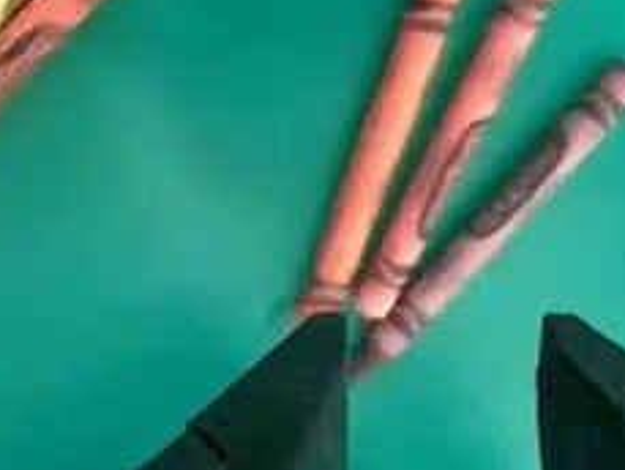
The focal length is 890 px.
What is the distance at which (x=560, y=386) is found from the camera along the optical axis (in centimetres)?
9.4

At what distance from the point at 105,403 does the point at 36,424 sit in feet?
0.050

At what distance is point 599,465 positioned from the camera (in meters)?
0.083

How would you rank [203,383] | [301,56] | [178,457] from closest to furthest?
[178,457] → [301,56] → [203,383]

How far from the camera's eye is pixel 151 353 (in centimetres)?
19.5

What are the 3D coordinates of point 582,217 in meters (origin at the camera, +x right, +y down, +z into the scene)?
(0.061, -0.004, 0.196)

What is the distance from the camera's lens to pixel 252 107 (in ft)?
0.578

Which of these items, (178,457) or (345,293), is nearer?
(178,457)

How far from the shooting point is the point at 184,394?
7.86 inches

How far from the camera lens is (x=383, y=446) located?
213 millimetres

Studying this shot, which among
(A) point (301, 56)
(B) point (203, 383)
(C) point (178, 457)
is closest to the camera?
(C) point (178, 457)

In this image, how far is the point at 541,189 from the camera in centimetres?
18.5

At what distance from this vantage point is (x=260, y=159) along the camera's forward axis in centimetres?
18.1

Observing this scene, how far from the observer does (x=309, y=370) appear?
0.087 meters

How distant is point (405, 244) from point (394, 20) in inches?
1.81

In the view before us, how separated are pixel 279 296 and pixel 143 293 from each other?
29 mm

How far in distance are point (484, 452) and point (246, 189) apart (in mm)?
91

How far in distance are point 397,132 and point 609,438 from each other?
0.345 ft

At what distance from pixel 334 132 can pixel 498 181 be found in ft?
0.123

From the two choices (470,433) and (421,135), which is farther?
(470,433)

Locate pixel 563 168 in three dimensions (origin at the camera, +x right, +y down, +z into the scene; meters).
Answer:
(0.053, -0.014, 0.184)

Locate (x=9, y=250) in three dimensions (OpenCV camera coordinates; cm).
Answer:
(-6.0, 0.3, 18.1)
